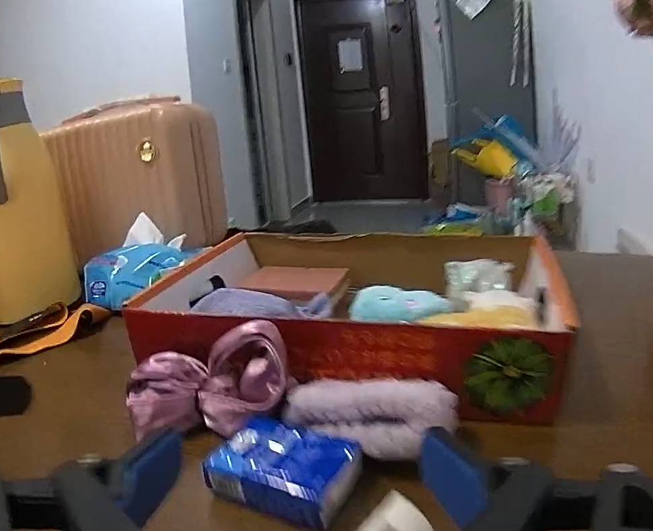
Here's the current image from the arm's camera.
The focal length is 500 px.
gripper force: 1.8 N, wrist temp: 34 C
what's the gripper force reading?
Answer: The gripper force reads 1.8 N.
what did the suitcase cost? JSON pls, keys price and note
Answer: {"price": null, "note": "can't tell the price from a photo"}
Looking at this photo, is the pinkish block at (299, 279) or the point at (45, 425) farther from where the picture was taken?
Answer: pinkish block at (299, 279)
Compute the depth of the point at (466, 206) in camera coordinates. Use meters. Leave out the unit.
Answer: 3.05
From this vantage point, how far off is the point at (76, 12) (meters)? Leave out the unit.
Answer: 2.68
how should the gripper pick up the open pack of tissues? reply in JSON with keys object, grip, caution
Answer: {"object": "pack of tissues", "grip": "light pinch on the sides of the pack", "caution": "don't squeeze hard or snag the tissue sticking out of the top"}
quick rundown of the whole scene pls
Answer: A brown tabletop holds a red open box with soft items and a brownish-pink block inside, with a shiny mauve fabric bow, a fluffy pale roll and a blue packet in front of it. A pinkish suitcase, a tissue pack and a yellow container with a strap sit to the left. Behind are a dark door, pale walls and a cluttered pile of colorful things on the right.
